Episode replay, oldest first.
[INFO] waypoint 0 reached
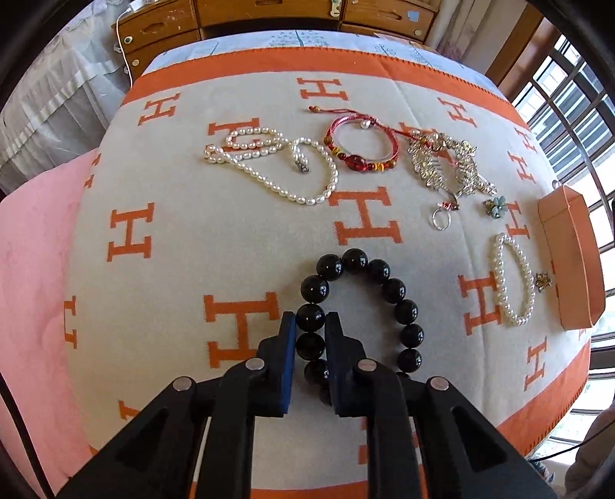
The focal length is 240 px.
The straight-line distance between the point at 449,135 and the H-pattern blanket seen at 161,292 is 29 centimeters.
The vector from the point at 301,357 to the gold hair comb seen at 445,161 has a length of 20 centimeters.
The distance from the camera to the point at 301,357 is 12 centimeters.
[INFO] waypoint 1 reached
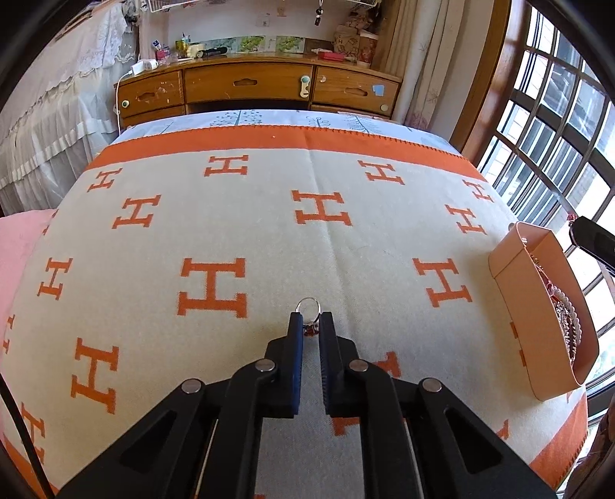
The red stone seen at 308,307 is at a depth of 14 centimeters.
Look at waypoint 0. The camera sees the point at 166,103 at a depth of 18 centimeters.
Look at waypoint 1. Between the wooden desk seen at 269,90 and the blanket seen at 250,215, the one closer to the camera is the blanket.
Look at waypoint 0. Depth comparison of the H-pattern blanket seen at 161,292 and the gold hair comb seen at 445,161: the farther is the gold hair comb.
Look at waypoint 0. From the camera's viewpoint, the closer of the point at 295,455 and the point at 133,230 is the point at 295,455.
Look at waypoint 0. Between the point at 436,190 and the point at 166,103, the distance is 28 centimeters.
